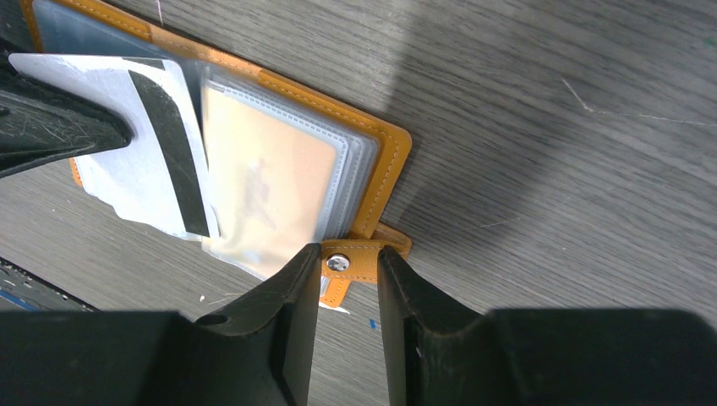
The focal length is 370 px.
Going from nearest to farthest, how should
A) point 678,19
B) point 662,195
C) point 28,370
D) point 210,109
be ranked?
1. point 28,370
2. point 678,19
3. point 662,195
4. point 210,109

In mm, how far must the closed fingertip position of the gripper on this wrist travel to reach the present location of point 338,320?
64

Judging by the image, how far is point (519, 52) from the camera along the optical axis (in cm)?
9.9

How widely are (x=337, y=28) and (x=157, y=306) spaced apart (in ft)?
0.78

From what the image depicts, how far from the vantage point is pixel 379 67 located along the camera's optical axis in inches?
4.47

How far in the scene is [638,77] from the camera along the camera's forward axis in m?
0.09

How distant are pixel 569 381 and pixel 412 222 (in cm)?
11.4

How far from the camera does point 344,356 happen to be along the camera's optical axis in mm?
216

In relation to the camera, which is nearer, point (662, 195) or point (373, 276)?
point (662, 195)

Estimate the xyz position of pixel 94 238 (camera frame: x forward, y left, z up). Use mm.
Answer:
(234, 168, -20)

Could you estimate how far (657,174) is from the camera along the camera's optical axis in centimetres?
10.5

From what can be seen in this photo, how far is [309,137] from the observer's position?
12.2 centimetres

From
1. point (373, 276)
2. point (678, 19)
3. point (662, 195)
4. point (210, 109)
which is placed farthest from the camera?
point (373, 276)

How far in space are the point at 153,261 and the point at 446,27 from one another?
0.21 metres

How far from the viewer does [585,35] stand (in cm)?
9.2

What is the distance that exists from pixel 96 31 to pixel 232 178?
0.07m

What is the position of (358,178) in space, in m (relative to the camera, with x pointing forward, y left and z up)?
(0.128, -0.001, 0.010)

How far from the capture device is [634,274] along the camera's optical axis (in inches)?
4.91

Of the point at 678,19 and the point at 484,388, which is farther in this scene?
the point at 678,19

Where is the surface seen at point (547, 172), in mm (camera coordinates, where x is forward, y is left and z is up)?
(115, -61, 11)

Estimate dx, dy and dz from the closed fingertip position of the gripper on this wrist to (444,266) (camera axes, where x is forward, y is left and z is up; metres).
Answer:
(0.001, -0.040, -0.006)

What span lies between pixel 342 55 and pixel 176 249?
0.15 meters

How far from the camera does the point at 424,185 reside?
5.21 inches

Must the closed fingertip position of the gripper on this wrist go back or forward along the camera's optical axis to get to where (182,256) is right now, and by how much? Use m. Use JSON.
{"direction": "forward", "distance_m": 0.063}

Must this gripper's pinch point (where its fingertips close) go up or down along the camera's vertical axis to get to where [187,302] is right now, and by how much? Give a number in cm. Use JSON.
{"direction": "down", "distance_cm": 4.5}

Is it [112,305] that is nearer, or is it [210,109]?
[210,109]

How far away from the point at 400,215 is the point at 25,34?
0.548 feet
